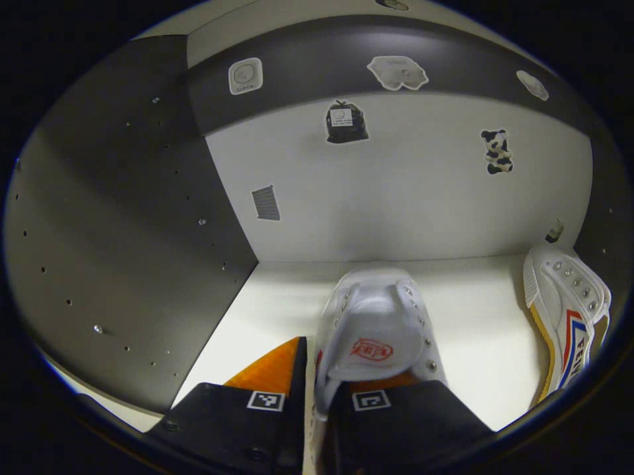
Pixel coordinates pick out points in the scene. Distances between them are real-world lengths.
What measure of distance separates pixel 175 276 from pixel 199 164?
12.9 centimetres

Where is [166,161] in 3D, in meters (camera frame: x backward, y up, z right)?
(-0.142, 0.078, -0.135)

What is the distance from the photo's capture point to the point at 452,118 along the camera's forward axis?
124mm

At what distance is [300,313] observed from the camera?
20.9cm

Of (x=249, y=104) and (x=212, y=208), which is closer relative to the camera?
(x=249, y=104)

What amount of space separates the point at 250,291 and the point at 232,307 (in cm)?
3.3

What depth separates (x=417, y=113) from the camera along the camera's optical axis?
132 mm

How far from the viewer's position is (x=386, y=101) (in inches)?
5.22

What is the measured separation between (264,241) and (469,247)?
0.255 meters

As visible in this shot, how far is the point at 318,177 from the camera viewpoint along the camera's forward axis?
0.634 feet

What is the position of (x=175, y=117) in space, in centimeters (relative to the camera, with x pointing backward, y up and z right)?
(-13.8, 13.3, -13.8)

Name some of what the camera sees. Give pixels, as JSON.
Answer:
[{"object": "shoe", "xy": [372, 336]}]

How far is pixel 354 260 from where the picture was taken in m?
0.255

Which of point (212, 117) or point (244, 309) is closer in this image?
point (212, 117)

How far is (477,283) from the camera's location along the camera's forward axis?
0.183 m

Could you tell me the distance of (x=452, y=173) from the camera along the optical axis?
0.158 m

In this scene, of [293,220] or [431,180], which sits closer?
[431,180]
